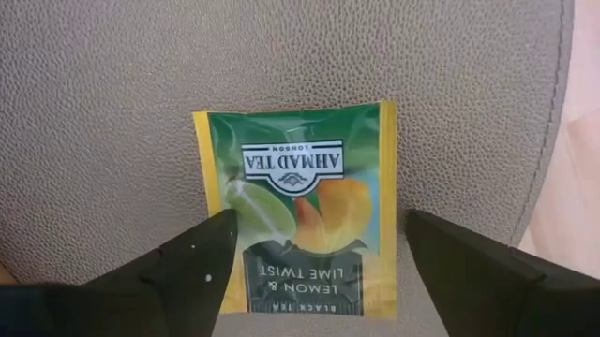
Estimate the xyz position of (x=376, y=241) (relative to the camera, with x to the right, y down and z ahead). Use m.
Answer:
(0.027, 0.025, 0.105)

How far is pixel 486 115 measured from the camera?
96mm

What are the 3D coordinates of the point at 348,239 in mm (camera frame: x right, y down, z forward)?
(17, 24, 104)

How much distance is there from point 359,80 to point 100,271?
115 millimetres

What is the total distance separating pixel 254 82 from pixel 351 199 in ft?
0.160

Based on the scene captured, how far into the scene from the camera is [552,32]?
9.0 centimetres

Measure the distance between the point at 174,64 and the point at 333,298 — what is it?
9.6 centimetres

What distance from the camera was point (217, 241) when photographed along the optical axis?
0.273 ft

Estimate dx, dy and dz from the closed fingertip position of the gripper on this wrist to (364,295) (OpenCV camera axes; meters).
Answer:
(0.014, 0.027, 0.001)

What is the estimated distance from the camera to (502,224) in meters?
0.105

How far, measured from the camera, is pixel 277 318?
0.116 m

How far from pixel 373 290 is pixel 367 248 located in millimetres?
17

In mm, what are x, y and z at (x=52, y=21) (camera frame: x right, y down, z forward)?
(-75, -46, 92)

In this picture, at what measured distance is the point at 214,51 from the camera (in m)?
0.093

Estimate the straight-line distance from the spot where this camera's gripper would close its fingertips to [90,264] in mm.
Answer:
89

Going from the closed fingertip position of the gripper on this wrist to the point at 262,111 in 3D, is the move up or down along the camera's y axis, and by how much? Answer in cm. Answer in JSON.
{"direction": "up", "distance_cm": 3.7}

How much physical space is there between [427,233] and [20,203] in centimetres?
13.9

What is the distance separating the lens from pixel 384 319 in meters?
0.114

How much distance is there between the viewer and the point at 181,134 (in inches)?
3.92

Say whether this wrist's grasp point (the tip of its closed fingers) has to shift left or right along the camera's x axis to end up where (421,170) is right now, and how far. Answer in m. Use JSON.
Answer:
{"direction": "right", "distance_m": 0.031}

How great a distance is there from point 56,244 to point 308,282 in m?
0.093

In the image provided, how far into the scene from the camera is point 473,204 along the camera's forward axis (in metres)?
0.103
